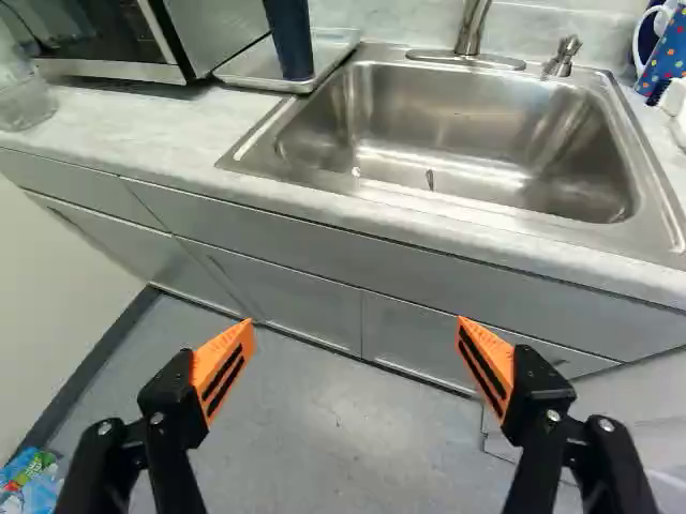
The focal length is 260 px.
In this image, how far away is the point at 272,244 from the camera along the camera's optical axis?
0.47 m

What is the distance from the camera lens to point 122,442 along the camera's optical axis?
99 mm

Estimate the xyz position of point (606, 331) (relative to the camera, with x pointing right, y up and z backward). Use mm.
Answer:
(362, -92, -361)

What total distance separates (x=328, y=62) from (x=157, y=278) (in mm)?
1016

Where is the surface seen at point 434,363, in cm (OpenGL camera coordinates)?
(24.6, -29.1, -77.5)

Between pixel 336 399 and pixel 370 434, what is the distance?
0.17 m

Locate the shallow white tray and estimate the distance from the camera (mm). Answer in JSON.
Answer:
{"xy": [244, 72], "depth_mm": 577}

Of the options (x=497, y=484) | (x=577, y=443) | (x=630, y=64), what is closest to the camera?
(x=577, y=443)

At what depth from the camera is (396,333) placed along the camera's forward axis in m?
0.65

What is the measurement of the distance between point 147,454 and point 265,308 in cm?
83.4

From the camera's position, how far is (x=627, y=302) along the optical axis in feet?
0.99

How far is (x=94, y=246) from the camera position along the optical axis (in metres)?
1.01

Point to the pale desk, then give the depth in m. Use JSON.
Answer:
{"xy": [161, 134], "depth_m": 0.456}

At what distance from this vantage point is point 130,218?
0.60 metres

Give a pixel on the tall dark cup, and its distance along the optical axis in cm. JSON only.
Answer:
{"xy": [289, 41], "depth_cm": 50.1}

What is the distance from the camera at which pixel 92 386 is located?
3.468 ft

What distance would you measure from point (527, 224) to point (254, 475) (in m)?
1.12

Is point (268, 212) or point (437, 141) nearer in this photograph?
point (268, 212)

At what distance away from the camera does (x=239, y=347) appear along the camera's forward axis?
16.0 centimetres

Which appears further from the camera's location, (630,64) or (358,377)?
(358,377)
